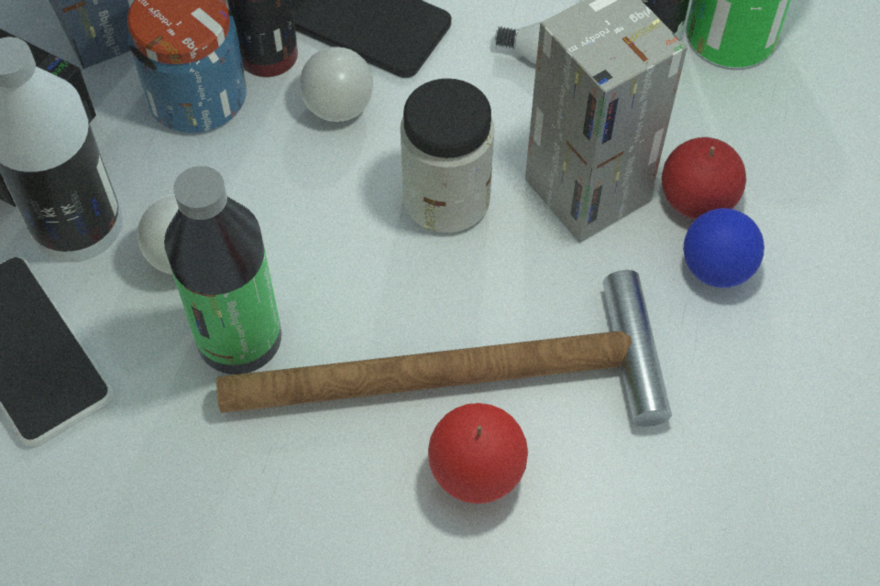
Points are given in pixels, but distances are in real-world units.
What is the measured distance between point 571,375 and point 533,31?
288 millimetres

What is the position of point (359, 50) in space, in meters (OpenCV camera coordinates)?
(-0.064, -0.194, 1.087)

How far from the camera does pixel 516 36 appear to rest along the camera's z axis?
1.074 metres

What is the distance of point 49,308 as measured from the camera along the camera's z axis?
38.14 inches

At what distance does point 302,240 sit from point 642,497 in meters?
0.311

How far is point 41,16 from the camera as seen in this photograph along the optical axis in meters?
1.115

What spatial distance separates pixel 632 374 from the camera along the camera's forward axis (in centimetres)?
92.6

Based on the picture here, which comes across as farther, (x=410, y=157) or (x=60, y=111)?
(x=410, y=157)

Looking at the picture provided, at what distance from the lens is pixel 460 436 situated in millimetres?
864

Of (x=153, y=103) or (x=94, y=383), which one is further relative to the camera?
(x=153, y=103)

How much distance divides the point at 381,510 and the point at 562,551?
0.122 m

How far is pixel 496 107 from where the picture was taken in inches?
42.10

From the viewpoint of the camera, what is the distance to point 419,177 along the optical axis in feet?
3.127

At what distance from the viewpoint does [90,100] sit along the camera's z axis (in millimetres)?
1046

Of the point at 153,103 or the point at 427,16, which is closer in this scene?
the point at 153,103

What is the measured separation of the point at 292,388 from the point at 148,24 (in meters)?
0.290

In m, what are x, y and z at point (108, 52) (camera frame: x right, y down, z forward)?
(-0.264, -0.192, 1.086)
